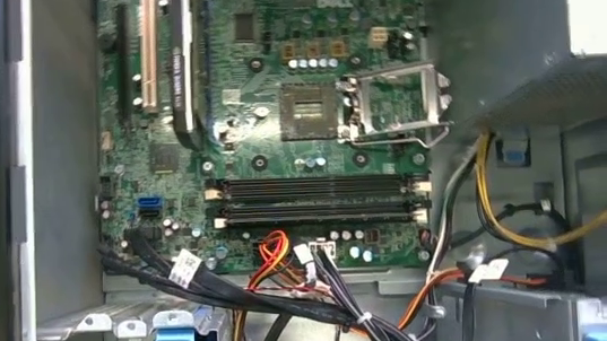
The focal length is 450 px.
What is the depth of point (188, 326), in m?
0.191
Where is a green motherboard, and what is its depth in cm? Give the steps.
Location: (261, 111)
Edge pixels: (101, 116), (433, 116)
Size in the image = 433 - 101 = 332 px
Real size ≈ 24.2 cm
Distance from the camera = focal length · real size / size in the image = 450 · 24.2 / 332 = 32.8 cm
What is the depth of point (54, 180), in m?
0.253
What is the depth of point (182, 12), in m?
0.270
